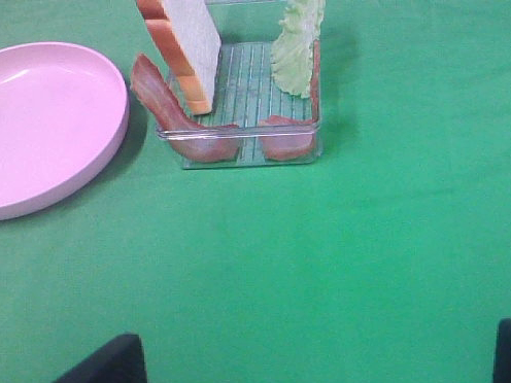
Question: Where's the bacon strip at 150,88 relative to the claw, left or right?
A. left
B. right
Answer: A.

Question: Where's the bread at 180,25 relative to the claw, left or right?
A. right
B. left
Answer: B.

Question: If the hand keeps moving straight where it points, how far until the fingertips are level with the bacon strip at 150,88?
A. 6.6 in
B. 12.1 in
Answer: B.

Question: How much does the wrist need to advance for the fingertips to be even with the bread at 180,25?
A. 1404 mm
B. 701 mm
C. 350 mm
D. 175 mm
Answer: C.

